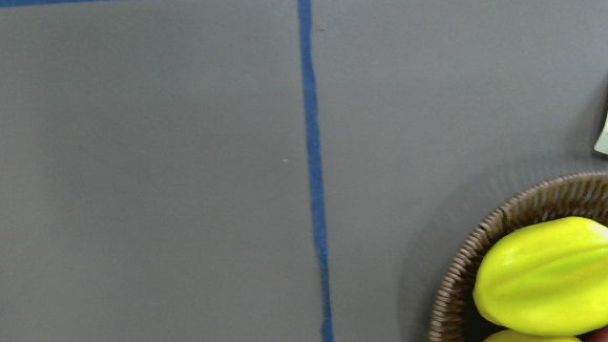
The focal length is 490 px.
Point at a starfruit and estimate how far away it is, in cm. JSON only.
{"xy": [550, 276], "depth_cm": 28.3}
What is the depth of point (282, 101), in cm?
35.3
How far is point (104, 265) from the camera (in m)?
0.343
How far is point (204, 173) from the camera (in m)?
0.348
